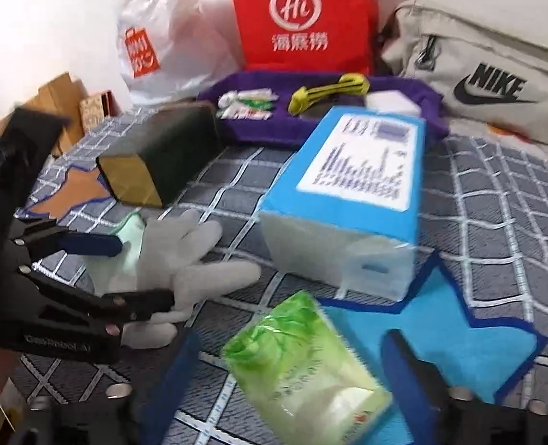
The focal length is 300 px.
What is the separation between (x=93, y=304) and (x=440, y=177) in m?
0.30

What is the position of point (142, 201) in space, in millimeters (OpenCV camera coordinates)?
(-131, -23, 275)

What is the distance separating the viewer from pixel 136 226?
0.834ft

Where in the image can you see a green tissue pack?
(308,379)

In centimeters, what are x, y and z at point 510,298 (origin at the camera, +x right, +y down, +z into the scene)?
(15.4, 4.5, 14.2)

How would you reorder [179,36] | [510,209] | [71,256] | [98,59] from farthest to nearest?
[98,59] → [179,36] → [71,256] → [510,209]

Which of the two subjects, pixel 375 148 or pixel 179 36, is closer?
pixel 375 148

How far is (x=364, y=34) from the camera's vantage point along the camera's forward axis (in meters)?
0.38

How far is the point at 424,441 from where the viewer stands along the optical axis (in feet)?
0.19

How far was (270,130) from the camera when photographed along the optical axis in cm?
30.6

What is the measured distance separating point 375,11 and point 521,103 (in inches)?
10.89

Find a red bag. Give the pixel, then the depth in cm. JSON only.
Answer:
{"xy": [303, 10], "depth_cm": 38.1}

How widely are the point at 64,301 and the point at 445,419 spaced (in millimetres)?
170

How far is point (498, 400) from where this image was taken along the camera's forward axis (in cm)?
10.0

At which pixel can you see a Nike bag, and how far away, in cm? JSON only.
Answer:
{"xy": [485, 72], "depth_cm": 30.6}

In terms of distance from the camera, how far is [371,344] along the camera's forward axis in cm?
14.6

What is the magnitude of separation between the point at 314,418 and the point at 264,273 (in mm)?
108

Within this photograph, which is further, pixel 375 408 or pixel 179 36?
pixel 179 36

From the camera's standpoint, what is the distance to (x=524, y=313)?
130 mm

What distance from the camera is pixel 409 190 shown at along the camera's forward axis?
0.515 ft
